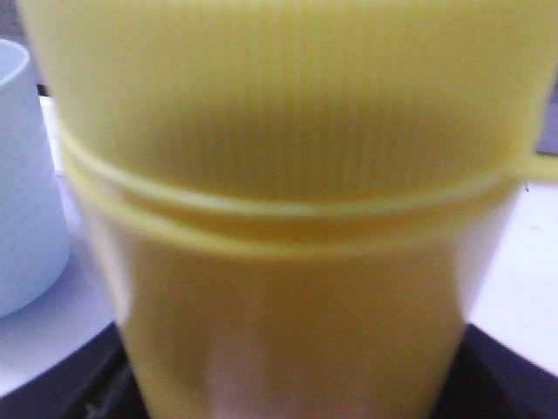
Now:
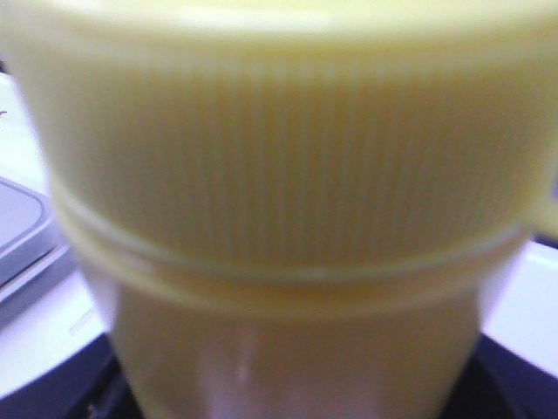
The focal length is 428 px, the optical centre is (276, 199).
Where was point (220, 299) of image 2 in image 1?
moved
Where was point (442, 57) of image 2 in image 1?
out of view
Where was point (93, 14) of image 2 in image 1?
out of view
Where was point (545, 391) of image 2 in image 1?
on the gripper
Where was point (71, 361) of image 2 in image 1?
on the gripper
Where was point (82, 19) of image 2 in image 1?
out of view
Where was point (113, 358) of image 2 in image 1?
on the gripper
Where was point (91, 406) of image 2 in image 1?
on the gripper
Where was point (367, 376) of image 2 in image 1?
on the gripper
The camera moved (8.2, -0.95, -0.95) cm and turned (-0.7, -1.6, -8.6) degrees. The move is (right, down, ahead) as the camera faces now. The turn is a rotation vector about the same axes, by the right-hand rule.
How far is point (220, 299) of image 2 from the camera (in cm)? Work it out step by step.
In image 1: it moved, so can't triangulate
Depth: about 7.5 cm
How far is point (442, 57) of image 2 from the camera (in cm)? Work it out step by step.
In image 1: out of view, so can't triangulate
Depth: about 9.9 cm
